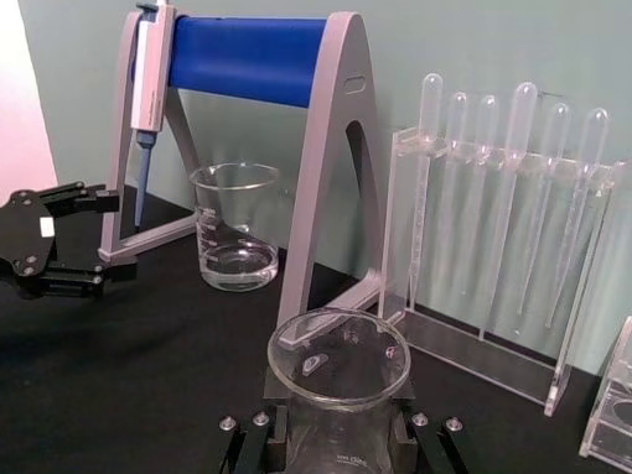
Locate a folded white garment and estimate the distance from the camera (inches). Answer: Not in the image
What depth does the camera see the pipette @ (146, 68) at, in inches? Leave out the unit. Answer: 18.1
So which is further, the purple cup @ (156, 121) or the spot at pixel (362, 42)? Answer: Not visible
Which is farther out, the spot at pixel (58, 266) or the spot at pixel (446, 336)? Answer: spot at pixel (446, 336)
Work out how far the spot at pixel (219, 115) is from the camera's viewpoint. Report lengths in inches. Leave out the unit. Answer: 24.2
